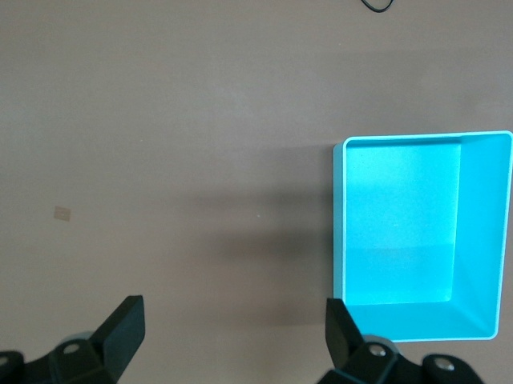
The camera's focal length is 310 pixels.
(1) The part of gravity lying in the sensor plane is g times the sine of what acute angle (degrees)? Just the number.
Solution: 9
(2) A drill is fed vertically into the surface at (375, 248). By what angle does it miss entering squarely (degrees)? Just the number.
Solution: 1
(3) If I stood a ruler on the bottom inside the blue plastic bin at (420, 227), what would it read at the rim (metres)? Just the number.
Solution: 0.101
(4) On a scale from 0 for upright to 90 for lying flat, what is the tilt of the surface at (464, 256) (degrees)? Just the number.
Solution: 1
